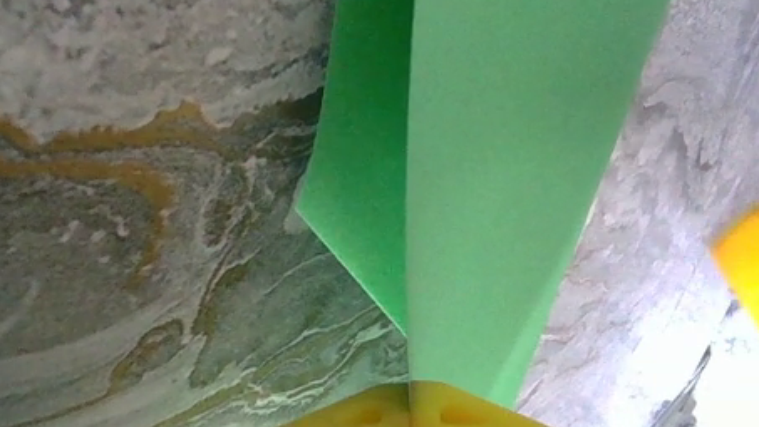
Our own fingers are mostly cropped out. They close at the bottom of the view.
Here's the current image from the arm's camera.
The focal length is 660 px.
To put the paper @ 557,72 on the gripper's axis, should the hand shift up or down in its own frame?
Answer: up
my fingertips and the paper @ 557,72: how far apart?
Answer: 65 millimeters
